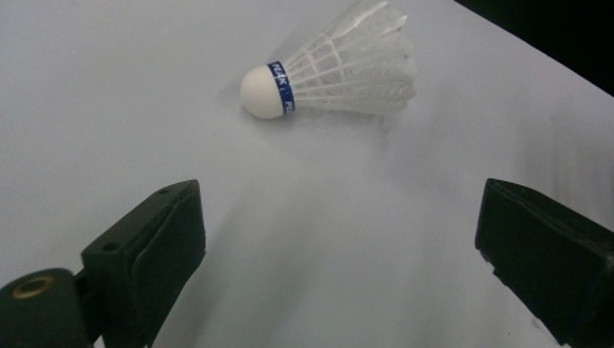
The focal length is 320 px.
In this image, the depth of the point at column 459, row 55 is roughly 24.6 cm.
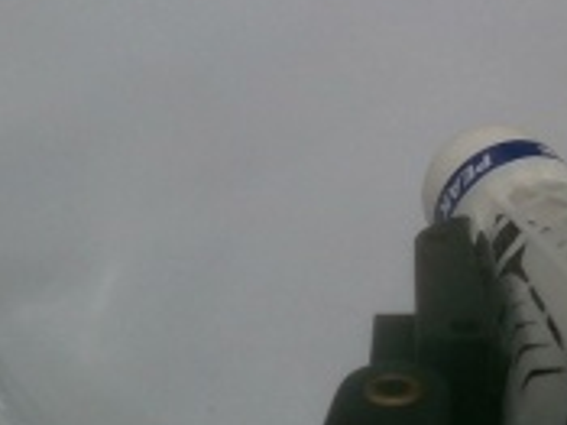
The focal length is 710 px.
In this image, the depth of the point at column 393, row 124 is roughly 36.9 cm.
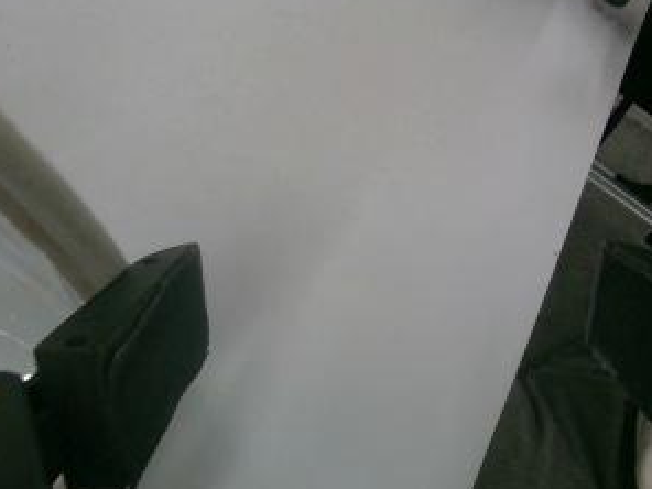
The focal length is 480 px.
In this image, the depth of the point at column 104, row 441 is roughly 6.4 cm.
